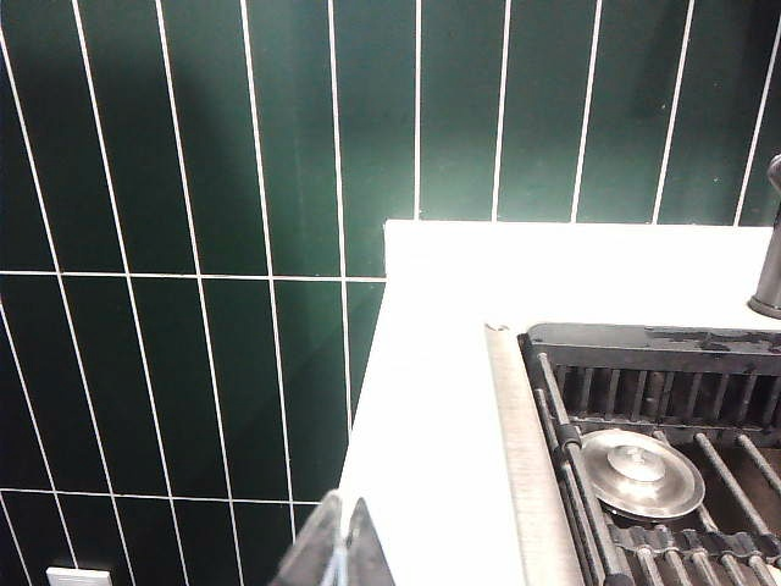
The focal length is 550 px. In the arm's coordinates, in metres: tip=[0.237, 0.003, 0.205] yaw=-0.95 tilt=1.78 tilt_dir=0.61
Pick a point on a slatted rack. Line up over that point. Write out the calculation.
Slatted rack: pixel (659, 537)
Spot straight below the gripper: below the picture
Error right in the picture ≈ 0.162 m
Error up in the picture ≈ 0.198 m
Picture right, in the arm's axes = (cos(yaw), sin(yaw)) = (cos(-0.95), sin(-0.95)) = (0.582, -0.813)
Picture up, in the arm's axes = (-sin(yaw), cos(yaw)) = (0.813, 0.582)
Move = error right × picture right + error up × picture up = 0.162 × (0.582, -0.813) + 0.198 × (0.813, 0.582) = (0.255, -0.016) m
New position = tip + move = (0.237, 0.003) + (0.255, -0.016) = (0.492, -0.013) m
Length of the move = √(0.255² + (-0.016)²) = 0.256 m
Lined up already (within 0.02 m)? 0.256 ≥ 0.02, so no
